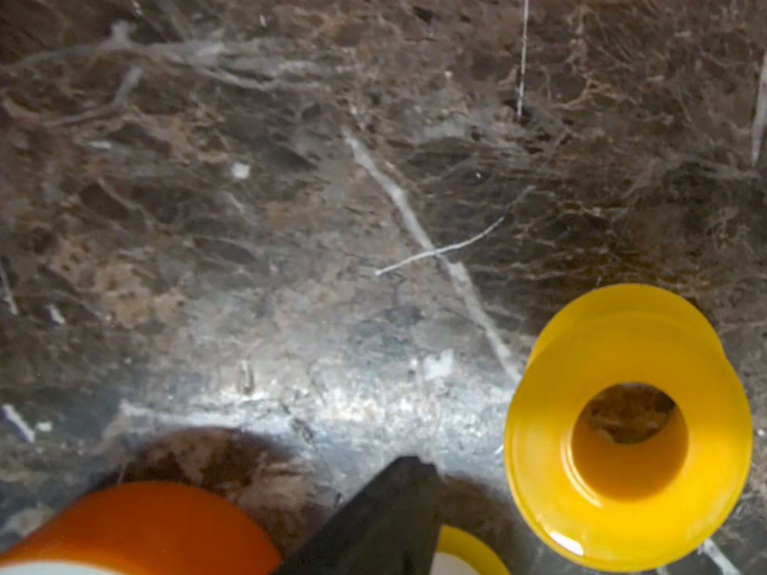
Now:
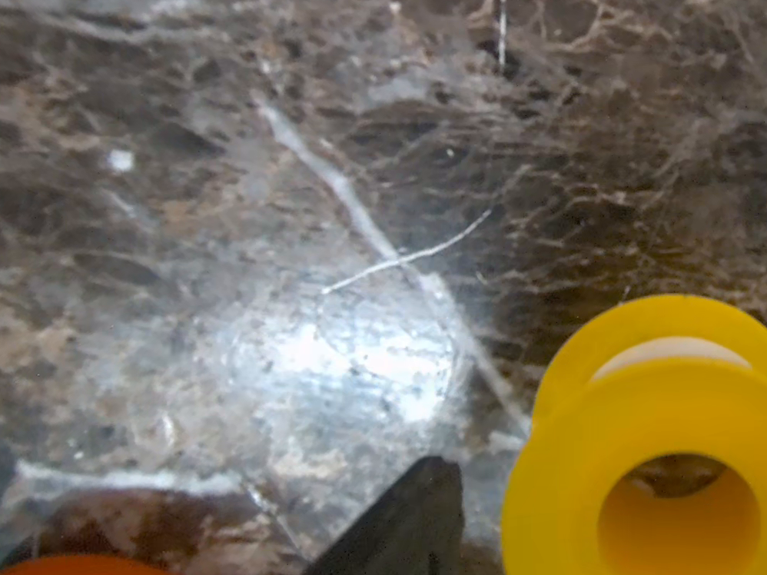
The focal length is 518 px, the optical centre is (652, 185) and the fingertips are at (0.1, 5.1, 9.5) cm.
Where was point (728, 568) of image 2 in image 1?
[664, 478]
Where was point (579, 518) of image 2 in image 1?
[560, 430]
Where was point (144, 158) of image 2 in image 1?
[257, 170]
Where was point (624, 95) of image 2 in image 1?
[602, 140]
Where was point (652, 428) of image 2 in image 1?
[611, 366]
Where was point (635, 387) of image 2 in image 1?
[603, 332]
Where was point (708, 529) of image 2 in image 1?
[649, 453]
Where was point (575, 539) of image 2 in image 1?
[555, 446]
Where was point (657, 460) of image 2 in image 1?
[616, 404]
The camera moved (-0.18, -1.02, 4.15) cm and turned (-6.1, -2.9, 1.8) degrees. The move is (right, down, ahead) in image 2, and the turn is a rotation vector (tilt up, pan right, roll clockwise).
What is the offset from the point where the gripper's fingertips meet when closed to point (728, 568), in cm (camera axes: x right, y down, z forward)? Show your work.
Match in image 1: (664, 478)
Lens distortion: small
Without the rotation = (664, 478) rotated by (6.1, 2.9, -1.8) degrees = (697, 409)
Disparity in y = 409 − 568 = -159 px
Pixels from centre = 409 − 185 = 224 px
Depth = (focal length × move down − pixels from centre × move ahead) ÷ disparity = (518 × (-1.02) − 224 × 4.15) ÷ (-159) = (-528.36 − 929.6) ÷ (-159) = -1457.96 ÷ (-159) = 9.2 cm
Right of the camera ≈ 1.3 cm
Down from the camera ≈ 6.4 cm
From the fingertips = (right, down, depth) − fingertips = (1.3, 6.4, 9.2) − (0.1, 5.1, 9.5) = (1.2, 1.3, -0.3) cm
Between the fingers? yes
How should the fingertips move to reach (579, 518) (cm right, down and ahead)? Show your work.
Match in image 1: (560, 430)
Lens distortion: small
Without the rotation = (560, 430) rotated by (6.1, 2.9, -1.8) degrees = (597, 366)
Disparity in y = 366 − 518 = -152 px
Pixels from centre = 366 − 185 = 181 px
Depth = (focal length × move down − pixels from centre × move ahead) ÷ disparity = (518 × (-1.02) − 181 × 4.15) ÷ (-152) = (-528.36 − 751.15) ÷ (-152) = -1279.51 ÷ (-152) = 8.4 cm
Right of the camera ≈ -1.2 cm
Down from the camera ≈ 5.1 cm
From the fingertips = (right, down, depth) − fingertips = (-1.2, 5.1, 8.4) − (0.1, 5.1, 9.5) = (-1.3, 0.0, -1.1) cm
Between the fingers? yes
